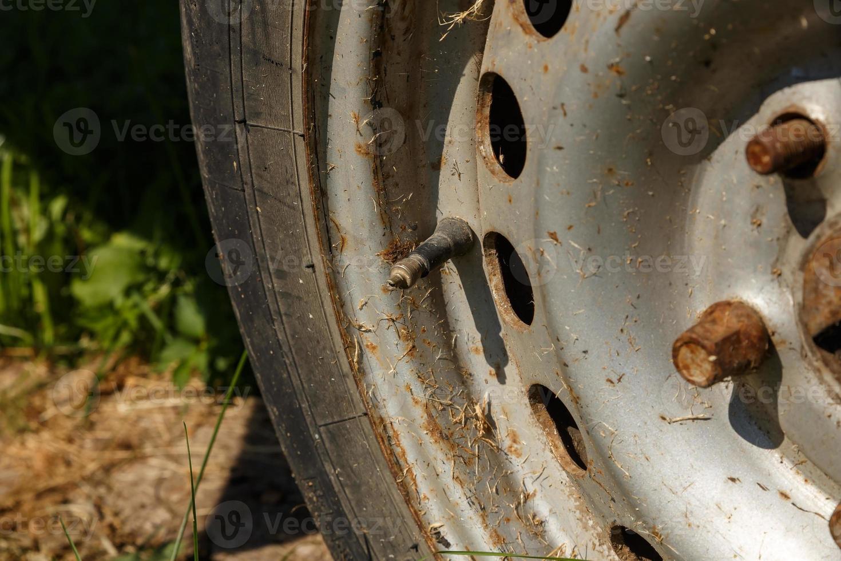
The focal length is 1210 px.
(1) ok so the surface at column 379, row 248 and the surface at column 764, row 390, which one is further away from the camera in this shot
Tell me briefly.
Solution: Looks like the surface at column 379, row 248.
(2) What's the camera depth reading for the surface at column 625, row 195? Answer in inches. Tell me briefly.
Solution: About 12.7 inches.
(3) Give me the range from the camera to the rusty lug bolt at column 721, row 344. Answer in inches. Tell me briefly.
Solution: Somewhere near 12.1 inches.
